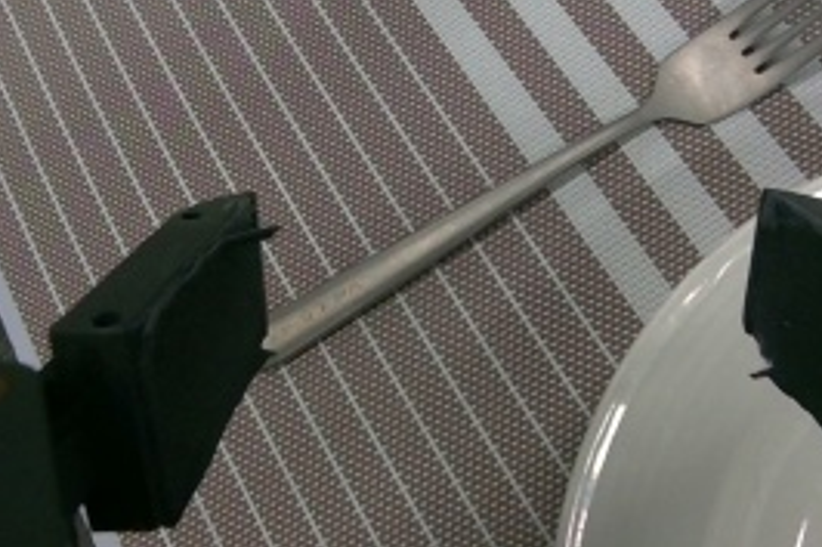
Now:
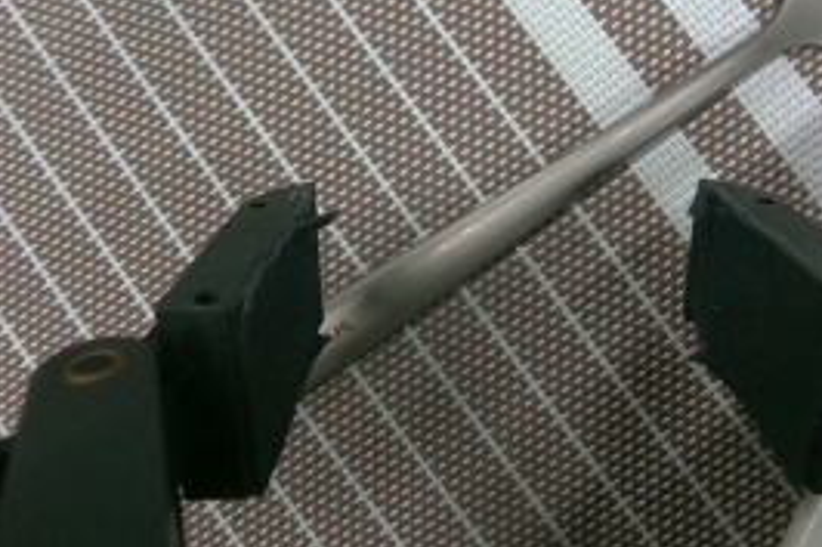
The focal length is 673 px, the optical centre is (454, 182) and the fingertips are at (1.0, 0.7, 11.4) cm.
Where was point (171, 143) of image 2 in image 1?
[216, 177]
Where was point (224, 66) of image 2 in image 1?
[259, 129]
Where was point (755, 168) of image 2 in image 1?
[635, 197]
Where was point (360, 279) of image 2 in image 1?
[330, 274]
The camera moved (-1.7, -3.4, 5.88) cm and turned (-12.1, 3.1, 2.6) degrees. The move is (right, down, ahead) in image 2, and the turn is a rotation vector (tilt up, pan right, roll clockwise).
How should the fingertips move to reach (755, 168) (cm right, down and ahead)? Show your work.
In image 1: (635, 197)
Lens distortion: small
With the camera's turn undone = (635, 197) rotated by (12.1, -3.1, -2.6) degrees = (597, 47)
Disparity in x = 597 - 755 = -158 px
Pixels from centre = 597 - 454 = 143 px
Depth = (focal length × move right - pixels from centre × move ahead) / disparity = (673 × (-1.7) - 143 × 5.88) / (-158) = (-1144.1 - 840.84) / (-158) = -1984.94 / (-158) = 12.6 cm
Right of the camera = (x - centre x) × depth / focal length = (755 - 454) × 12.6 / 673 = 5.6 cm
Down from the camera = (y - centre y) × depth / focal length = (168 - 182) × 12.6 / 673 = -0.3 cm
From the fingertips = (right, down, depth) - fingertips = (5.6, -0.3, 12.6) - (1.0, 0.7, 11.4) = (4.6, -1.0, 1.2) cm
Is that point where the fingertips would close? maybe
